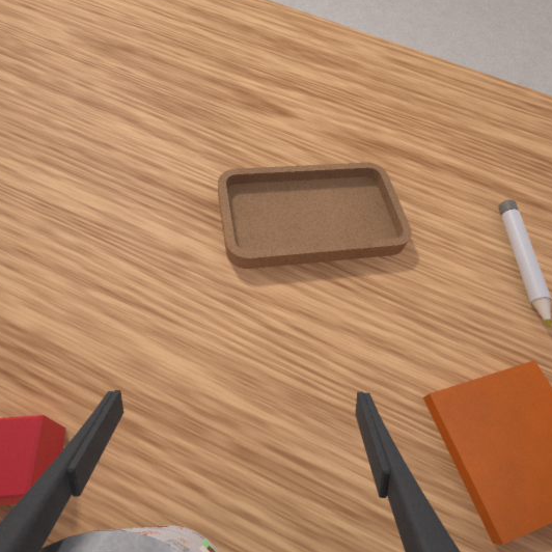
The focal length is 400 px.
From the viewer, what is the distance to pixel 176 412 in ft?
0.73

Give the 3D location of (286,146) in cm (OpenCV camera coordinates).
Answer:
(0.9, -10.9, 34.2)

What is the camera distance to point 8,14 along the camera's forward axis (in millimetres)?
398

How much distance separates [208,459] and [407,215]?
225 millimetres

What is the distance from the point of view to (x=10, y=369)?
224 millimetres

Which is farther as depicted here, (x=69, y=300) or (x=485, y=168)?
(x=485, y=168)

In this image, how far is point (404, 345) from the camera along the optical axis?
10.13 inches

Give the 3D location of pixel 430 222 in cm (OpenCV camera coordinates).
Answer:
(12.0, -4.2, 31.4)

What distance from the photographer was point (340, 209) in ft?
1.01

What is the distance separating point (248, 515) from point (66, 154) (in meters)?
0.28

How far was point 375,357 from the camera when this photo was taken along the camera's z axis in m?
0.25

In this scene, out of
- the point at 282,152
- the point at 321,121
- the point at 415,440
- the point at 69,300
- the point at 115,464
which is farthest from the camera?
the point at 321,121

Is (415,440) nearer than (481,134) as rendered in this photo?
Yes

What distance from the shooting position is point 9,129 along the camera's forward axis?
1.044ft

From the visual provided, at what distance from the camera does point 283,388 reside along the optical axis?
9.23 inches

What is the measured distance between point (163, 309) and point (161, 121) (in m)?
0.18

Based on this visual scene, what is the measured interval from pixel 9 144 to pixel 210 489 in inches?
11.41
